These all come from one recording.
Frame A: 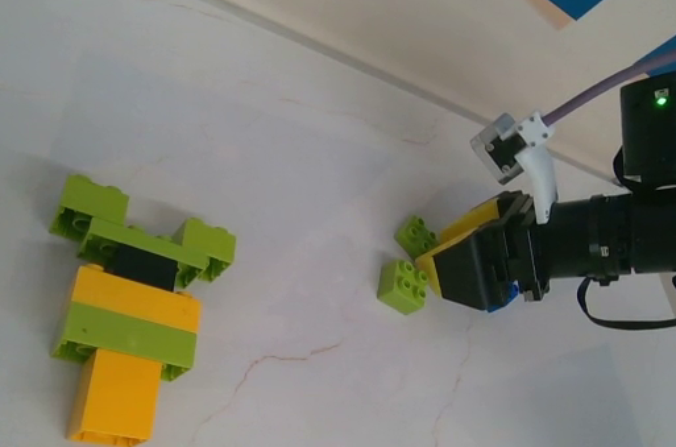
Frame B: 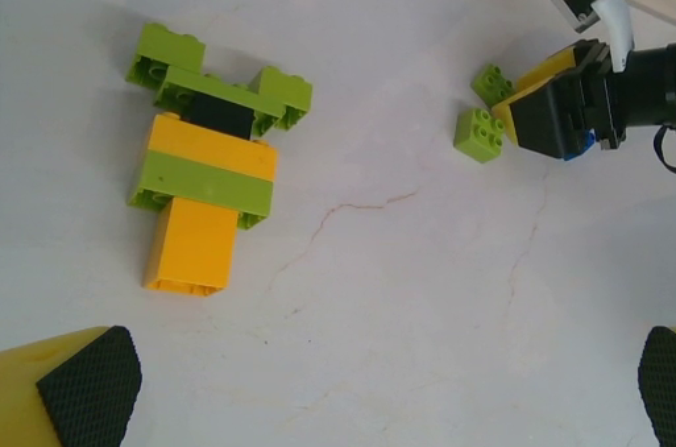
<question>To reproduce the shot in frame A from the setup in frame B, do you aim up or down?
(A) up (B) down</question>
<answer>(A) up</answer>
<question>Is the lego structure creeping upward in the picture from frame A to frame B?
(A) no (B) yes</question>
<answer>(B) yes</answer>
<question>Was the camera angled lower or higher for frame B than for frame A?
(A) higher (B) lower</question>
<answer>(B) lower</answer>
